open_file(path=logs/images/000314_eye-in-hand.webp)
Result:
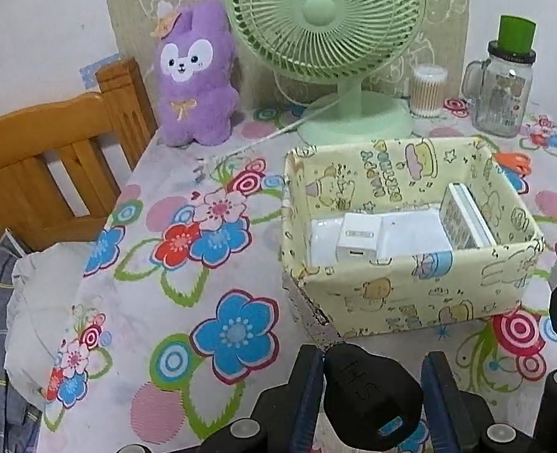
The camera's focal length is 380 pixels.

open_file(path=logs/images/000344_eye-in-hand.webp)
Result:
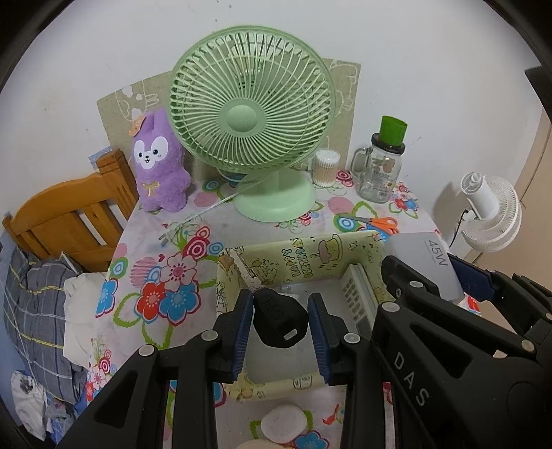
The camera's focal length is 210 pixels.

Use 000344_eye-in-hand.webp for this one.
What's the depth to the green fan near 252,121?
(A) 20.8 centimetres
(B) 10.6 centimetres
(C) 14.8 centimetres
A
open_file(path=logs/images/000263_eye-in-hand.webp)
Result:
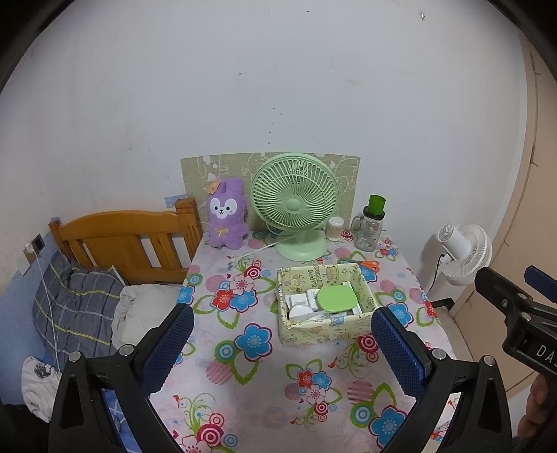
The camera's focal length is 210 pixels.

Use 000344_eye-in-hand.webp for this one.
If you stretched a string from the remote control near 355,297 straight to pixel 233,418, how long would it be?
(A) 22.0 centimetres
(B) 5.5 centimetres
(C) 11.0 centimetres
A
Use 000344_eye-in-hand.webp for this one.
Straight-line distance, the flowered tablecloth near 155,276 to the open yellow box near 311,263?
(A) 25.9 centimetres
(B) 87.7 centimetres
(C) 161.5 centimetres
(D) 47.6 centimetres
A
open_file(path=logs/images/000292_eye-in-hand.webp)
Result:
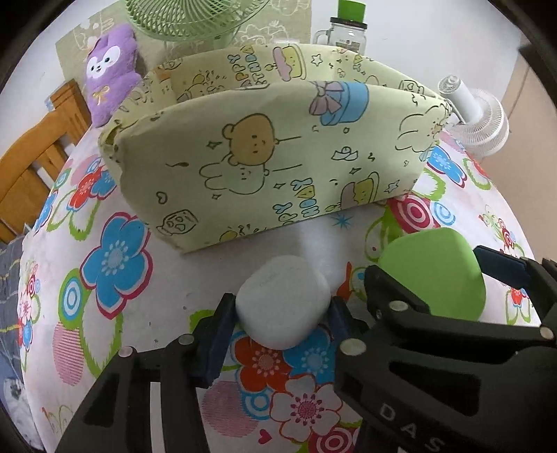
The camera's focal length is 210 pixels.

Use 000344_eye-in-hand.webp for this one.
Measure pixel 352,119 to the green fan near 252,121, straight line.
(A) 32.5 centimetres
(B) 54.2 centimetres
A
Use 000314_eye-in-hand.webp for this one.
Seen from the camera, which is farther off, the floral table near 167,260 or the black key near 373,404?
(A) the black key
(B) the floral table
B
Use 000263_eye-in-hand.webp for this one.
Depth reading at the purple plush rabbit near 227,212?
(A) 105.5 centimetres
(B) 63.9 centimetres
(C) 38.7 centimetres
B
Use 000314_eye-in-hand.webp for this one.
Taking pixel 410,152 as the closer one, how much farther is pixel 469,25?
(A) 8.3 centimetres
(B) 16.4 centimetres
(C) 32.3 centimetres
B
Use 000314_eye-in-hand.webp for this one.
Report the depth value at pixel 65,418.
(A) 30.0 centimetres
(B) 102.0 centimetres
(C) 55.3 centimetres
A
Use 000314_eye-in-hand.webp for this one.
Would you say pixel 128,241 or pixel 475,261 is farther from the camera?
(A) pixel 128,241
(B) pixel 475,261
A
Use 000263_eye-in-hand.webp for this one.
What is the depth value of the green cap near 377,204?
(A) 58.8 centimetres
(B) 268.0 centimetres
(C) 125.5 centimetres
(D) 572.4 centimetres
A
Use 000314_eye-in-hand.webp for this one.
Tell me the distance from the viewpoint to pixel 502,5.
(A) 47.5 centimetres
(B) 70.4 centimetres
A
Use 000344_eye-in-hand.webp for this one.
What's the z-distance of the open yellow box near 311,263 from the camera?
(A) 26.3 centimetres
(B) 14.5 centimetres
A
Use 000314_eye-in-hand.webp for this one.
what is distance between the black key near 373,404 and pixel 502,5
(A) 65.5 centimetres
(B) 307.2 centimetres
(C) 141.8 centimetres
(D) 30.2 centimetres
A
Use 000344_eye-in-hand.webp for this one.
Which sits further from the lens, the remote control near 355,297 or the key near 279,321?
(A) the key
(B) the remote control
B
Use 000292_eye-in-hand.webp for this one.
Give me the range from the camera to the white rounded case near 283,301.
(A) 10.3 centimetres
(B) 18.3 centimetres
A
